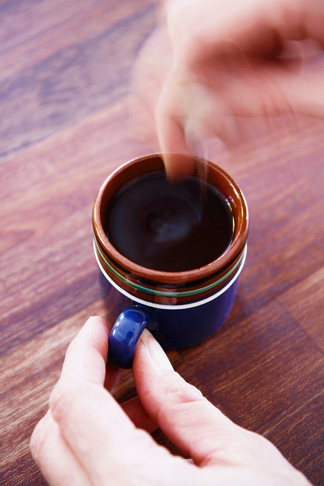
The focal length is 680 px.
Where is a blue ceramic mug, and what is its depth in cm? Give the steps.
Position in the image: (167, 290)
Edge pixels: (130, 366), (188, 155)
Apparent size = √((188 − 130)² + (366 − 155)²) = 219 px
Actual size ≈ 10.9 cm
Depth = focal length × actual size ÷ apparent size = 680 × 10.9 ÷ 219 = 33.8 cm
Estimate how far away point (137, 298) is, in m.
0.33
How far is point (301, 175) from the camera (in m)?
0.44
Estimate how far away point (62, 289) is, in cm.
40.1
